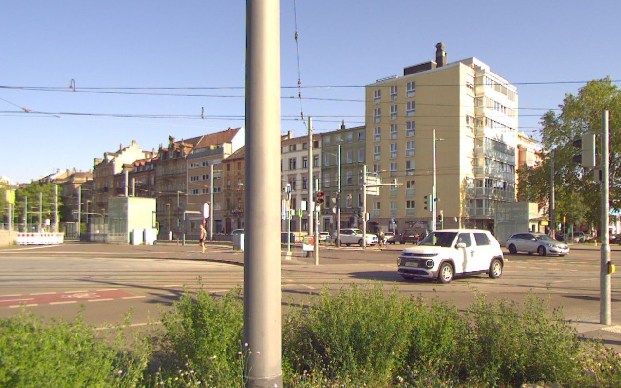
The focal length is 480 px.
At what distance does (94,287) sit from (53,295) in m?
1.32

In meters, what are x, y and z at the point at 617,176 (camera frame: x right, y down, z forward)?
(43.18, -2.31, 65.51)

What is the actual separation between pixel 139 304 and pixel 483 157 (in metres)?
63.1

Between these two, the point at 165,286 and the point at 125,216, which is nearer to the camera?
the point at 165,286

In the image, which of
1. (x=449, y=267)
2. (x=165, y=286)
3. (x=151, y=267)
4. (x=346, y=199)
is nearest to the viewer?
(x=165, y=286)

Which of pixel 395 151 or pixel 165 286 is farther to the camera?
pixel 395 151

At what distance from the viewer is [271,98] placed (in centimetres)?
361

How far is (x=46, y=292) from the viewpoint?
1086cm

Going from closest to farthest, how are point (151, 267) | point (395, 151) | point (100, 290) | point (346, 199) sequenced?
1. point (100, 290)
2. point (151, 267)
3. point (395, 151)
4. point (346, 199)

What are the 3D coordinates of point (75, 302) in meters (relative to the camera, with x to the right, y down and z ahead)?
(-4.65, 2.07, 9.67)

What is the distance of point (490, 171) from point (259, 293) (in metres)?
62.3

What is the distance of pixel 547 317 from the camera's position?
8076 mm

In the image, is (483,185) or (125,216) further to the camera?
(483,185)

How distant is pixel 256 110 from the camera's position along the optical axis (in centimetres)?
358

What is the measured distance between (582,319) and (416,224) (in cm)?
5936

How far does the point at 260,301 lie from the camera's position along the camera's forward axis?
31.9 ft

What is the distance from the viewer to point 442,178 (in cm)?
6367

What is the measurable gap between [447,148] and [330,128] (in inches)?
832

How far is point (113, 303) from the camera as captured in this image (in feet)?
31.2

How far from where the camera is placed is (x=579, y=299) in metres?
10.1

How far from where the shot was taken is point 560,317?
815 cm

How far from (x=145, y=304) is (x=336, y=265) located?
1050 centimetres

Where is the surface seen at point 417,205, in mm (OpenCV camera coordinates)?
(14970, 1601, 66330)
